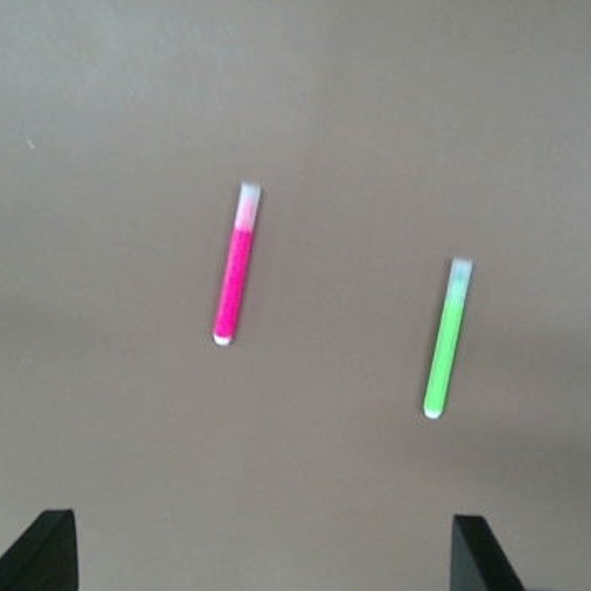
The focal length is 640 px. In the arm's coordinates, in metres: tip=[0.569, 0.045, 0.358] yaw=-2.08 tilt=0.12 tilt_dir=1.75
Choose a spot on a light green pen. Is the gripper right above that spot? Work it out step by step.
Light green pen: at (461, 266)
Where the gripper would land: (337, 284)
Offset right in the picture ~ 0.098 m
Offset up in the picture ~ 0.015 m
Picture right, in the arm's axes = (cos(yaw), sin(yaw)) = (cos(-2.08), sin(-2.08)) = (-0.487, -0.873)
Picture up, in the arm's axes = (-sin(yaw), cos(yaw)) = (0.873, -0.487)
Move = offset right * picture right + offset up * picture up = 0.098 * (-0.487, -0.873) + 0.015 * (0.873, -0.487) = (-0.035, -0.093) m
Target = tip + move = (0.569, 0.045) + (-0.035, -0.093) = (0.534, -0.048) m
Distance to move = sqrt((-0.035)**2 + (-0.093)**2) = 0.099 m
Lined up (within 0.02 m)? 0.099 >= 0.02, so no
